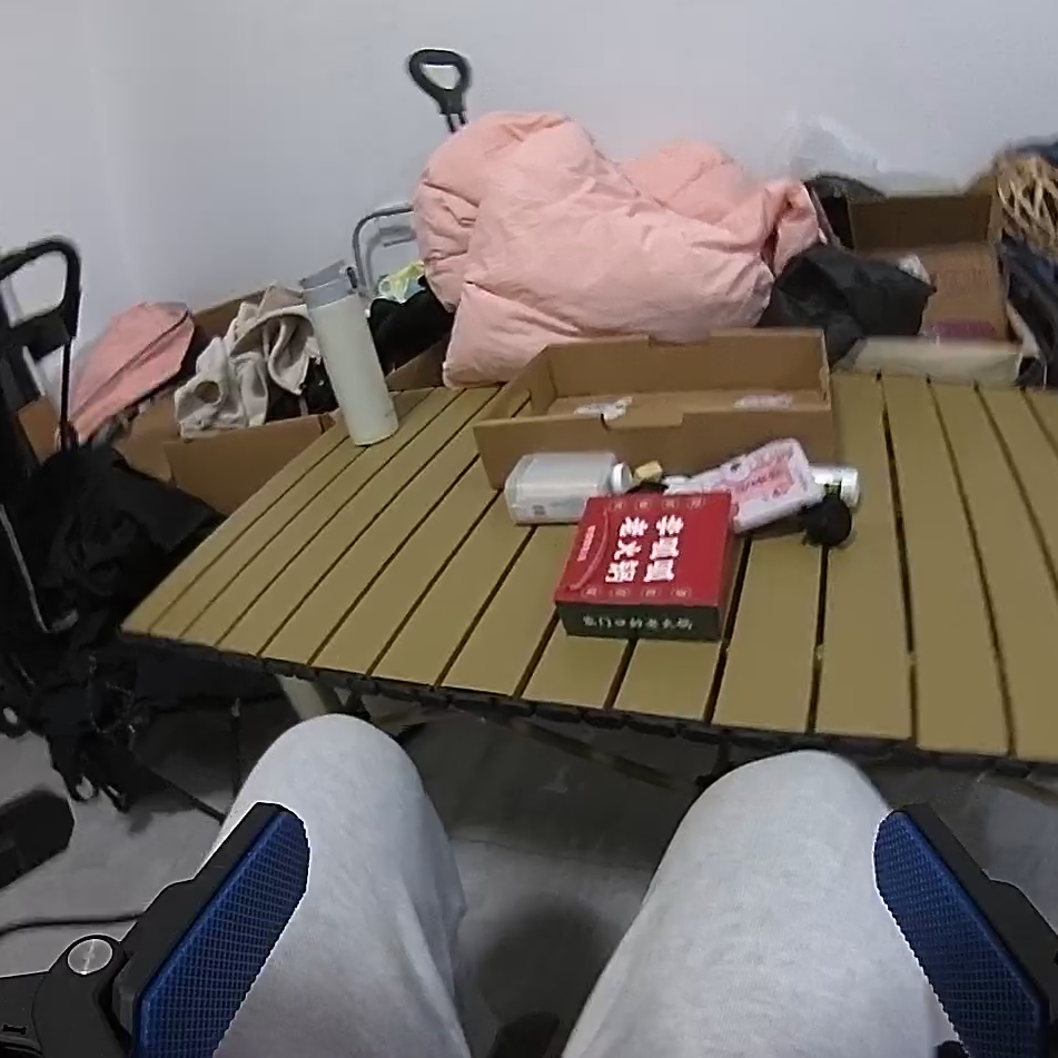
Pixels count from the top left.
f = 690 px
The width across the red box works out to 10.5 cm.
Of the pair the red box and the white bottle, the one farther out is the white bottle.
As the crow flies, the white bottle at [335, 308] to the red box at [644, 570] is 50.0 cm.
